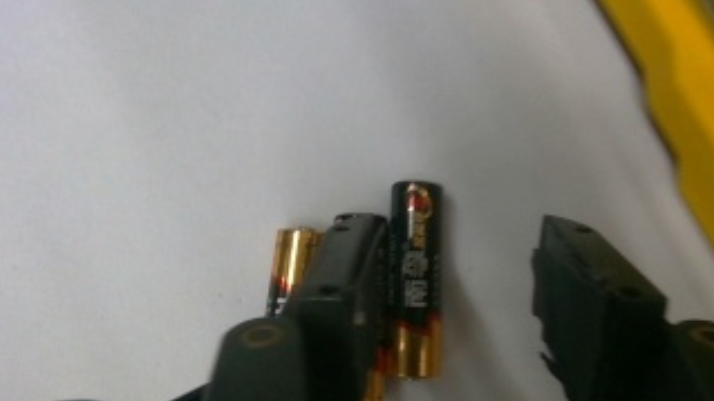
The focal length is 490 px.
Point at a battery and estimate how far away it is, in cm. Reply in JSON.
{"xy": [415, 196], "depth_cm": 11.3}
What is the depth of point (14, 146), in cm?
13.4
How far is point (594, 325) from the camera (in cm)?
7.6
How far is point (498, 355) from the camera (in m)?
0.135
